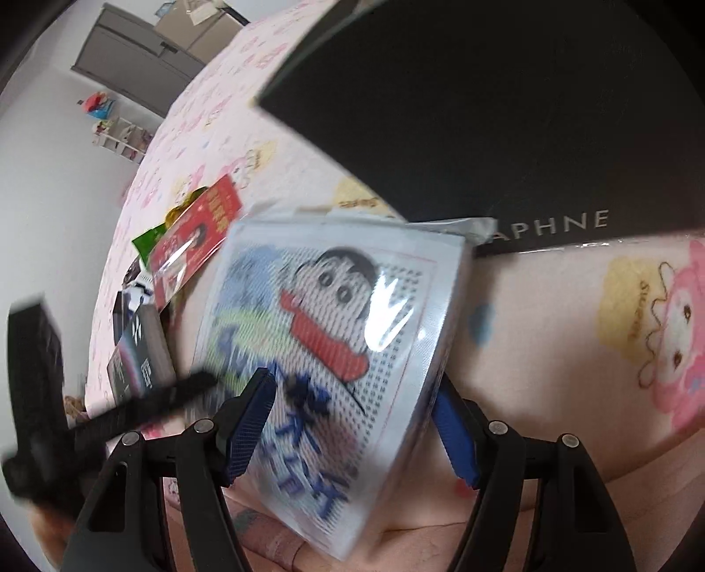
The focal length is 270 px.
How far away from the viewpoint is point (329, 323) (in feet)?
0.407

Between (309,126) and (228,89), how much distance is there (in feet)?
1.953

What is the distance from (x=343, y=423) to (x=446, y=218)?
96mm

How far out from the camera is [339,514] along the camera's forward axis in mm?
102

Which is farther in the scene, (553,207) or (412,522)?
(412,522)

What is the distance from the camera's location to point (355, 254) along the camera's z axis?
0.125m

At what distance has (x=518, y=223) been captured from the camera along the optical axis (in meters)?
0.089

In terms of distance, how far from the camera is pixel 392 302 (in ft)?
0.361

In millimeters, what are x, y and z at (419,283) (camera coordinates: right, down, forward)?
(28, -7, 106)

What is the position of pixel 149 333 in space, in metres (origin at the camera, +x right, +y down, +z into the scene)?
(-0.185, 0.031, 0.202)

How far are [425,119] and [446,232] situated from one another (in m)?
0.057

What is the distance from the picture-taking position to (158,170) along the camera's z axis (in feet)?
1.668

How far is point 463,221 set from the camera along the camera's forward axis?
3.79 inches

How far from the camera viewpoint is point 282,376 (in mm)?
134

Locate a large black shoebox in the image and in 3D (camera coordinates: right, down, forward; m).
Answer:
[484, 110], at (0.033, -0.045, 0.047)

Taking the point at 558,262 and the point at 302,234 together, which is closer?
the point at 558,262

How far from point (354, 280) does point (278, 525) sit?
0.207m

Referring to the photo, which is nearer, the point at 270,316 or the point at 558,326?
the point at 558,326

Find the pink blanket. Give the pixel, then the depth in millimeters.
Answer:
[551, 308], 95 millimeters
